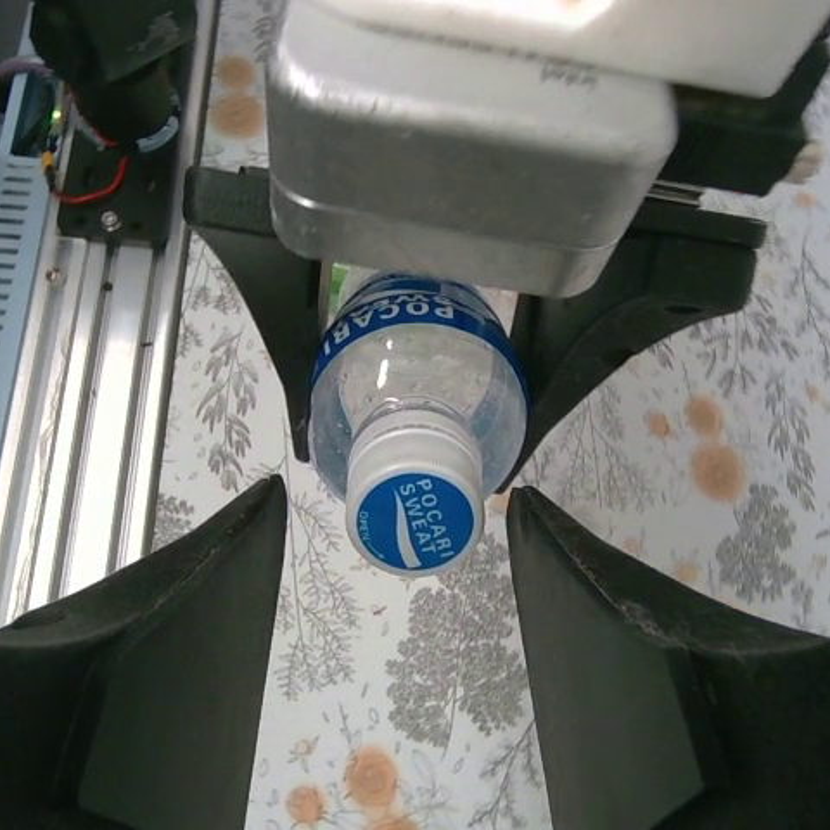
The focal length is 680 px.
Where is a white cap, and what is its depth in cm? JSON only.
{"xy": [414, 467], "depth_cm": 13.8}
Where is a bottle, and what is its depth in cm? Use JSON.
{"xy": [419, 419], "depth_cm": 15.5}
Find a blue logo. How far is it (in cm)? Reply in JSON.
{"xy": [414, 519], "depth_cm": 14.1}
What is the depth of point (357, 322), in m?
0.177
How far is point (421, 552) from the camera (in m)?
0.144
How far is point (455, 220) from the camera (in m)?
0.075
